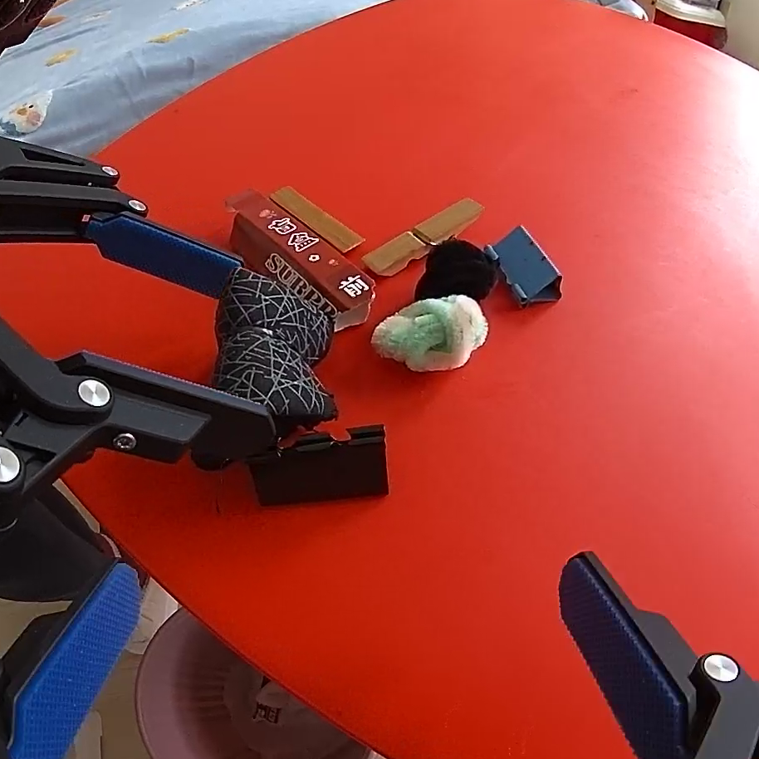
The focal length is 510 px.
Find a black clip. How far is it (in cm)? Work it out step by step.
Position in the image: (321, 470)
Edge pixels: (249, 473), (386, 460)
Size in pixels = √((386 - 249)² + (473 - 460)²) = 138 px
Actual size ≈ 4.0 cm
Distance = focal length × actual size / size in pixels = 510 × 4.0 / 138 = 14.8 cm
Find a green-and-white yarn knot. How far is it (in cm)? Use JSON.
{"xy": [429, 333], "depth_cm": 16.6}
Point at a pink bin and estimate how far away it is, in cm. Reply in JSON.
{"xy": [256, 736], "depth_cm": 49.2}
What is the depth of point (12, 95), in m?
0.62
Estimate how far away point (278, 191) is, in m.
0.23
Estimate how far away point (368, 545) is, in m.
0.15
